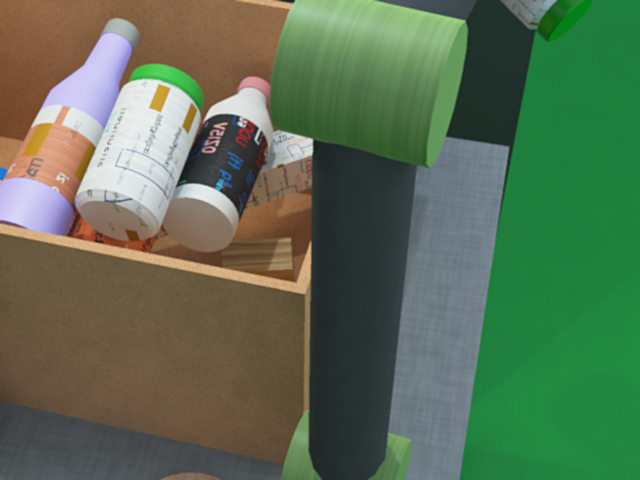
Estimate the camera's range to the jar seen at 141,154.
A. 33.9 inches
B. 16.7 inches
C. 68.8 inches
A
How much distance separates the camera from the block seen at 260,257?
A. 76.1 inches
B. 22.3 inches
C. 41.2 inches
C
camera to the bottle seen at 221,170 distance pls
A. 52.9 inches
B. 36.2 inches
B
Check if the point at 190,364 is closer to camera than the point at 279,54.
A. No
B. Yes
A
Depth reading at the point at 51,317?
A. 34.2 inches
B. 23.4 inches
A
